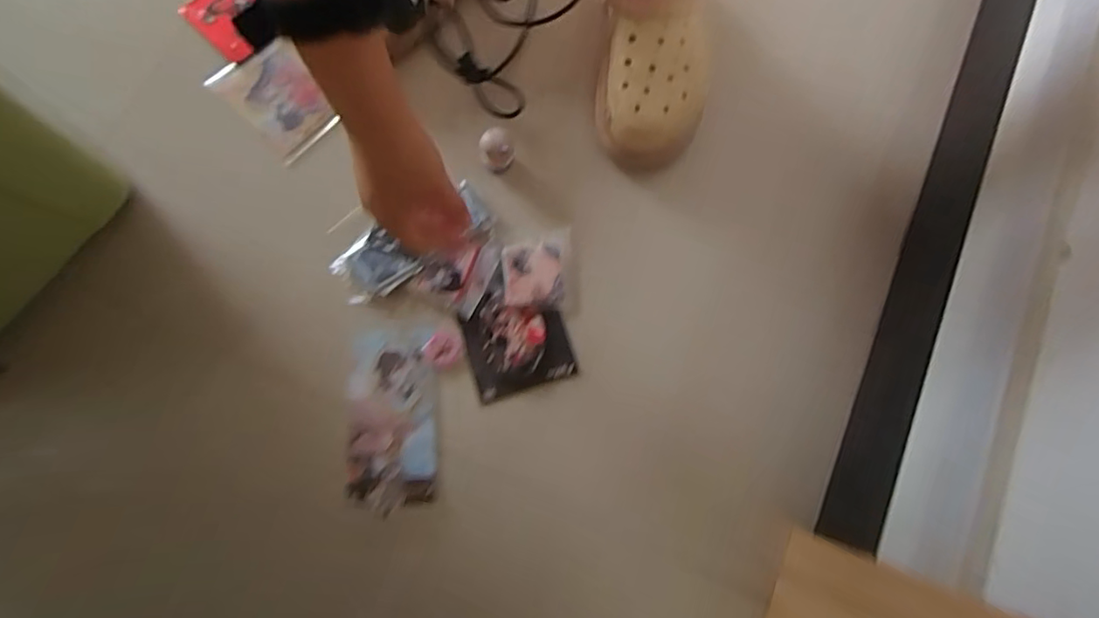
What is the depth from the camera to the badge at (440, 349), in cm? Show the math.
Edge pixels: (442, 328), (442, 370)
Actual size parallel to the image plane ≈ 4.0 cm
Size in pixels = 370 - 328 = 42 px
Focal length ≈ 550 px
Distance = focal length * actual size / size in pixels = 550 * 4.0 / 42 = 52.4 cm
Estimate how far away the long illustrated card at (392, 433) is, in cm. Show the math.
Edge pixels: (386, 329), (385, 515)
Actual size parallel to the image plane ≈ 17.5 cm
Size in pixels = sqrt((386 - 385)^2 + (515 - 329)^2) = 186 px
Distance = focal length * actual size / size in pixels = 550 * 17.5 / 186 = 51.7 cm
